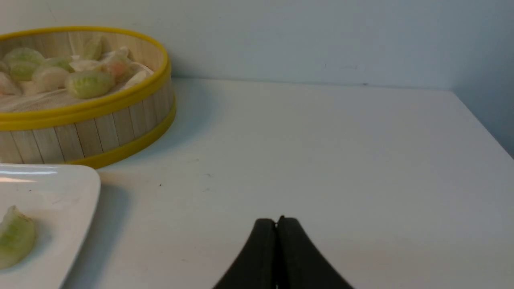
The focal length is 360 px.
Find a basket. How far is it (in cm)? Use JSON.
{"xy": [100, 128], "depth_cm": 36.9}
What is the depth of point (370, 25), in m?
0.535
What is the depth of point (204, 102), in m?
0.526
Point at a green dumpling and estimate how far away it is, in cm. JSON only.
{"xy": [14, 237], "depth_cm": 27.9}
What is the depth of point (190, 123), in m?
0.474
